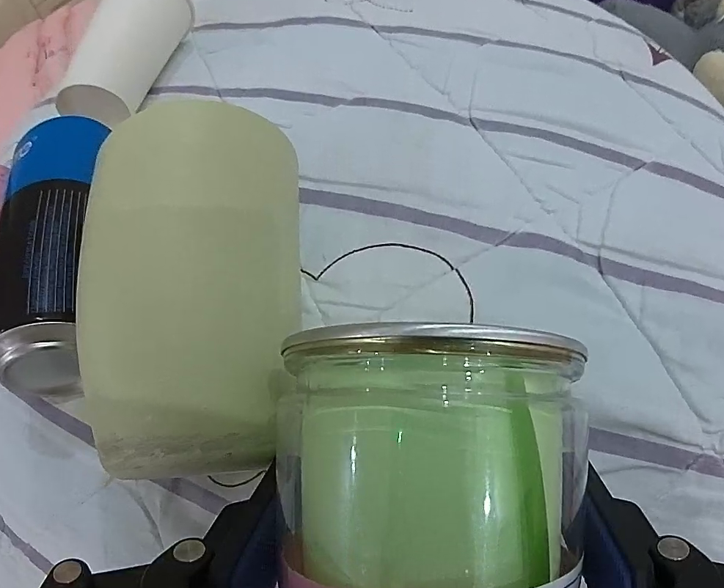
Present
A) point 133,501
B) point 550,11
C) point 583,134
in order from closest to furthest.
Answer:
point 133,501, point 583,134, point 550,11

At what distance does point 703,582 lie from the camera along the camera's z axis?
0.05m

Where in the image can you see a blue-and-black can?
(37, 256)

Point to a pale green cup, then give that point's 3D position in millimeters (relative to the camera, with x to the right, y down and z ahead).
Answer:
[188,299], at (-44, 1, 108)

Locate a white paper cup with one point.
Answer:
(124, 47)

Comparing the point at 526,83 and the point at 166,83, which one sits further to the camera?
the point at 166,83

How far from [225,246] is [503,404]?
82mm

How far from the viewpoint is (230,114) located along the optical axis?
0.418ft

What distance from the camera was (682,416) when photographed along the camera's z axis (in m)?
0.12

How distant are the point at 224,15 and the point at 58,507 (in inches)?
12.44

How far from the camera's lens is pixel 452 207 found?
0.17 meters

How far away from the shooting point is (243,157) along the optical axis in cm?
12.7

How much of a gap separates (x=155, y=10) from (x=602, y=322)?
0.29m

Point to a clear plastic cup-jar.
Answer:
(430, 506)

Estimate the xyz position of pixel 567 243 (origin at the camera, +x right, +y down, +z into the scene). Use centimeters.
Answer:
(7.8, -2.1, 16.0)

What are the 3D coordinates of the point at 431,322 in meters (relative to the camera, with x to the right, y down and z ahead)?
(0.024, 0.010, 0.155)

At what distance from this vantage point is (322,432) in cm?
7.3

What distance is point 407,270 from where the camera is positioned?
0.17 meters

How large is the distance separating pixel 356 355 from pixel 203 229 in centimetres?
6.5

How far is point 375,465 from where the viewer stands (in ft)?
0.22

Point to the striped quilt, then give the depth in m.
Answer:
(548,166), 0.176 m

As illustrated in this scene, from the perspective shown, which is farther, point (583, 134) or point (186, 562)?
point (583, 134)
